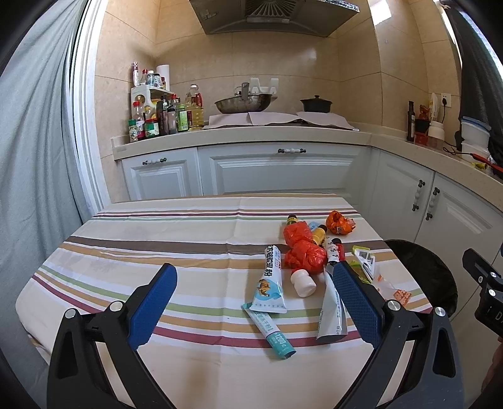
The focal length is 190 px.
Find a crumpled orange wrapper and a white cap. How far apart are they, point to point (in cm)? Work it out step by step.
Crumpled orange wrapper: pixel (339, 222), depth ≈ 34.0 cm
White cap: pixel (303, 283), depth ≈ 22.5 cm
Gap in the image plane ≈ 12.1 cm
Depth gap = 34.0 - 22.5 = 11.5 cm
Distance = √(gap in the image plane² + depth gap²) = √(12.1² + 11.5²) = 16.7 cm
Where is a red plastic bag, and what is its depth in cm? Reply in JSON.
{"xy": [303, 249], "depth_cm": 26.1}
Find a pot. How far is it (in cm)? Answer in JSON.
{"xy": [316, 104], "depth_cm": 91.6}
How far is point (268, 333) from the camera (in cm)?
17.5
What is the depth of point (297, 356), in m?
0.154
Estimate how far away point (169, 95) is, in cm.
93.5
